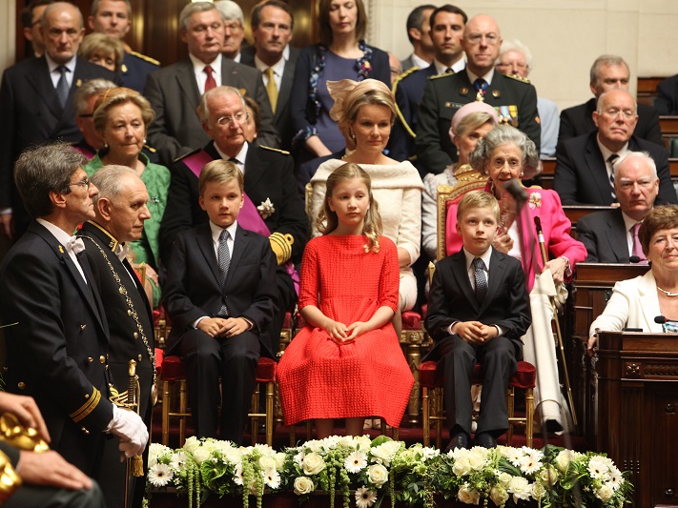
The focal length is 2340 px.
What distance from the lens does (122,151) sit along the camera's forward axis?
1183 centimetres

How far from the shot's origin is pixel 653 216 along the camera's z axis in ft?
35.6

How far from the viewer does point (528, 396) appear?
10552 millimetres

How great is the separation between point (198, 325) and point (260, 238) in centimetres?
75

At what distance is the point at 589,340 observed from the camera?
34.4ft

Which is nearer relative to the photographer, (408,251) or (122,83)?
(408,251)

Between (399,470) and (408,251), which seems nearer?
(399,470)

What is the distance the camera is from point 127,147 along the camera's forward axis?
1182 centimetres

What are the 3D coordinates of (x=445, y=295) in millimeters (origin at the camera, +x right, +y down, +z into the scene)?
(504, 198, 11030)

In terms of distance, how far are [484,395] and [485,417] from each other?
123mm

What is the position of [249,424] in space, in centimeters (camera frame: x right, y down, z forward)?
(-44, 84, 1145)

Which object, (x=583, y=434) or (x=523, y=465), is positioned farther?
(x=583, y=434)

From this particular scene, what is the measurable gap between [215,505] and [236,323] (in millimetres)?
1305

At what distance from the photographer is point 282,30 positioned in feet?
49.9

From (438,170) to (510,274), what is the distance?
8.31ft

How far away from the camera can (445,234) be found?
12123mm

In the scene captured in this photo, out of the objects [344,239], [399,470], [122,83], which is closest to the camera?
[399,470]

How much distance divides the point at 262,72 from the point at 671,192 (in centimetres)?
312

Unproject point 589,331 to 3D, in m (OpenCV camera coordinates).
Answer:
(1.19, 0.37, 11.11)

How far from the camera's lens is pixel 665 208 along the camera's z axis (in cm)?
1087

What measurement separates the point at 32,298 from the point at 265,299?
3.89 meters

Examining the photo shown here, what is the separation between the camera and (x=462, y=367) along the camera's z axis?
1031 centimetres

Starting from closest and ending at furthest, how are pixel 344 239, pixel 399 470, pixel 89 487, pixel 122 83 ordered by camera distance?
pixel 89 487
pixel 399 470
pixel 344 239
pixel 122 83
